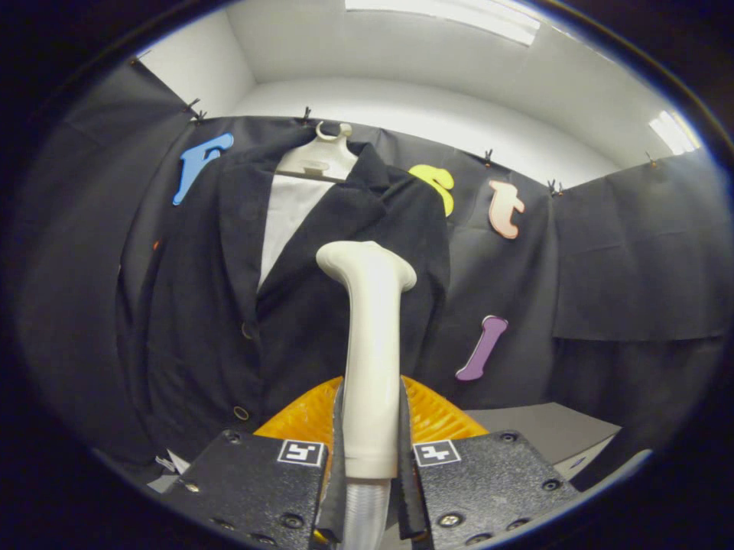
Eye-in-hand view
(1) Depth order question: does the dark jacket at (215, 305) come after the garment steamer at (370, 336) going away from the camera? Format: JSON
Solution: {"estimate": true}
(2) how far away is pixel (253, 214) from pixel (201, 296)
Use centimetres. Format: JSON
Solution: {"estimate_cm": 12.8}
(3) What's the z-distance of pixel (402, 183) from the camera, in centimetres? Format: JSON
Solution: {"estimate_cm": 32.8}
(4) Camera-to-pixel (253, 214) range, in centimetres? Format: JSON
Solution: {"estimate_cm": 26.7}
(5) Tell me the distance from the viewpoint to pixel (345, 195). Use centimetres. Format: JSON
Solution: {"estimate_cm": 28.3}
(6) Tell me the distance from the viewpoint to pixel (494, 126). Use centimetres. Format: JSON
Solution: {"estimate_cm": 102.0}
(7) Report the depth value at pixel (253, 211). Use centimetres. Format: JSON
Solution: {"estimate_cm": 26.7}
